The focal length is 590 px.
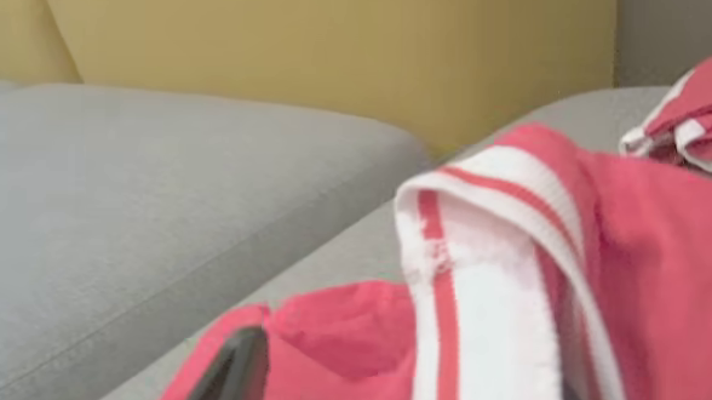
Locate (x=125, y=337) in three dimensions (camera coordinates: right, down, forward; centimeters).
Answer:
(-16.8, 10.0, 42.6)

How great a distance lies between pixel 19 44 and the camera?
1.534 metres

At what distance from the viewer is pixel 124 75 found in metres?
1.241

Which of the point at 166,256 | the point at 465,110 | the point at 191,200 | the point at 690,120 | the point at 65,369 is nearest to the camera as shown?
the point at 690,120

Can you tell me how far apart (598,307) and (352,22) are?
2.204ft

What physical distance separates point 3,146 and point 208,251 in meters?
0.484

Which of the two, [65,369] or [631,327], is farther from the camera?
[65,369]

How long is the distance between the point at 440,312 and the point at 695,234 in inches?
1.62

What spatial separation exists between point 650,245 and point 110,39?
1.283m

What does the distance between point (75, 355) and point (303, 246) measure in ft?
0.659

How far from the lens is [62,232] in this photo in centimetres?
51.1

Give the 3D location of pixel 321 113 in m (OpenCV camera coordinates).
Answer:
(-0.040, -0.100, 0.731)

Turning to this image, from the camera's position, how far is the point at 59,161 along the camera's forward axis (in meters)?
0.687

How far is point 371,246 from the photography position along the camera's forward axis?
0.365 meters

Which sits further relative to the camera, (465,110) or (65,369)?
(465,110)

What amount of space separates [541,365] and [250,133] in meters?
0.613

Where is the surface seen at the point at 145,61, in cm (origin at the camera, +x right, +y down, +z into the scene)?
(-38.0, -24.7, 114.1)

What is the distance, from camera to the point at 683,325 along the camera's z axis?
83mm

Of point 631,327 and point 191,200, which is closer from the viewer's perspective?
point 631,327

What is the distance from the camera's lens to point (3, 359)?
1.295 ft

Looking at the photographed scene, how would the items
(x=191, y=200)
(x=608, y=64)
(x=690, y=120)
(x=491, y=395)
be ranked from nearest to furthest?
(x=491, y=395)
(x=690, y=120)
(x=191, y=200)
(x=608, y=64)

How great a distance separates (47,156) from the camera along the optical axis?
2.351 ft

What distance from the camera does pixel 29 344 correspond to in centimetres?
40.4
